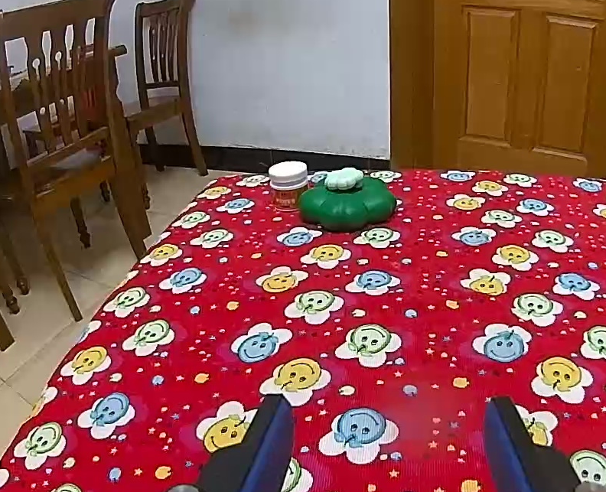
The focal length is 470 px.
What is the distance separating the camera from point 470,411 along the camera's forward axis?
23.4 cm

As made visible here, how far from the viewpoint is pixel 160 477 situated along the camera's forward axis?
8.79 inches

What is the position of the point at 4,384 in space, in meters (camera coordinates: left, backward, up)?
(0.897, -1.139, -0.369)

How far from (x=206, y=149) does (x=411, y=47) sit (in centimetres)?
115.5

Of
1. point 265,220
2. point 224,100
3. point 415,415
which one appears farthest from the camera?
point 224,100

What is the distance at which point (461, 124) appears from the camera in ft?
6.011

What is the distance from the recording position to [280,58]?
1.900 meters

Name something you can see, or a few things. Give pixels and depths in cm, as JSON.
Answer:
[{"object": "green flower-shaped container", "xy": [348, 202], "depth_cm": 44.3}, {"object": "small white jar", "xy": [287, 183], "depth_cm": 48.1}]

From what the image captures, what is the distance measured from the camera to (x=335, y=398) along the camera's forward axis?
0.259 meters

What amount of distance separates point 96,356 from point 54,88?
3.664ft

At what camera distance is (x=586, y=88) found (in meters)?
1.479

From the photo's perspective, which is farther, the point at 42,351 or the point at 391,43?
the point at 391,43

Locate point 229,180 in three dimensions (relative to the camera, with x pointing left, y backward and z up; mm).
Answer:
(96, -600, 84)

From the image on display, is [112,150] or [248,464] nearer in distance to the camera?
[248,464]

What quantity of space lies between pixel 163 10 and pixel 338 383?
225.2 cm

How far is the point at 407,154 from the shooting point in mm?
1831

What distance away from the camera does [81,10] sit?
109.4 centimetres

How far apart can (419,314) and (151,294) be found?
220mm
